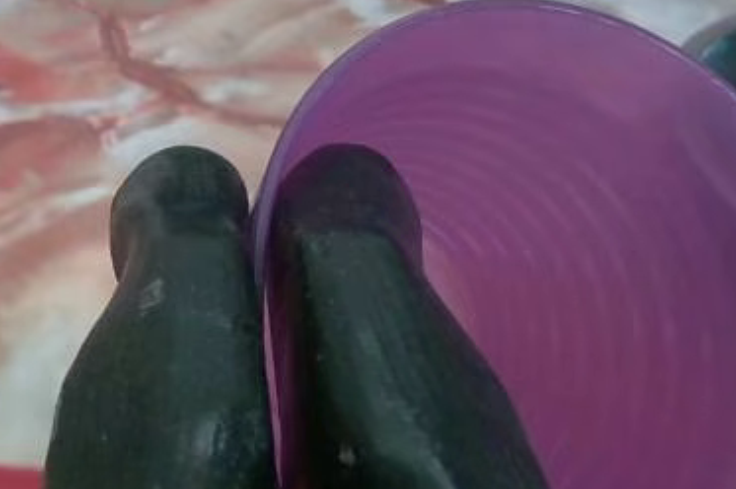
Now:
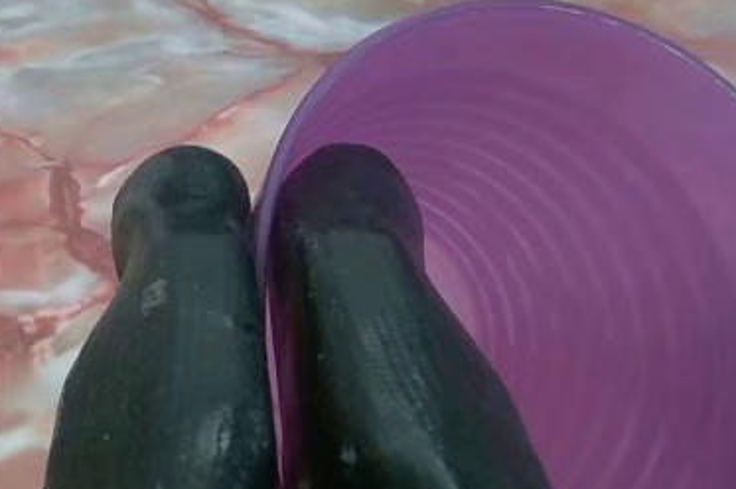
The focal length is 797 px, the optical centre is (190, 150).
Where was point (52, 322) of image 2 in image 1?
[113, 120]
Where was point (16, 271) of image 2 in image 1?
[80, 89]
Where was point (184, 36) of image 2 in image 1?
out of view
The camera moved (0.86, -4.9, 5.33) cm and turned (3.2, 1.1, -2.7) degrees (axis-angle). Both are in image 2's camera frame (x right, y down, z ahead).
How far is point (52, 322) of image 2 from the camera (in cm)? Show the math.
In image 1: (113, 120)
Lens distortion: small
Corrected for the turn = (113, 120) rotated by (-3.2, -1.1, 2.7) degrees = (98, 161)
Shift in y = 161 - 322 = -161 px
Pixels from centre = 161 - 150 = 11 px
Depth = (focal length * move down - pixels from centre * move ahead) / shift = (797 * (-4.9) - 11 * 5.33) / (-161) = (-3905.3 - 58.63) / (-161) = -3963.93 / (-161) = 24.6 cm
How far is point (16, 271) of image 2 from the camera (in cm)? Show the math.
In image 1: (80, 89)
Lens distortion: small
Corrected for the turn = (80, 89) rotated by (-3.2, -1.1, 2.7) degrees = (67, 128)
Shift in y = 128 - 271 = -143 px
Pixels from centre = 128 - 150 = -22 px
Depth = (focal length * move down - pixels from centre * move ahead) / shift = (797 * (-4.9) - (-22) * 5.33) / (-143) = (-3905.3 - (-117.26)) / (-143) = -3788.04 / (-143) = 26.5 cm
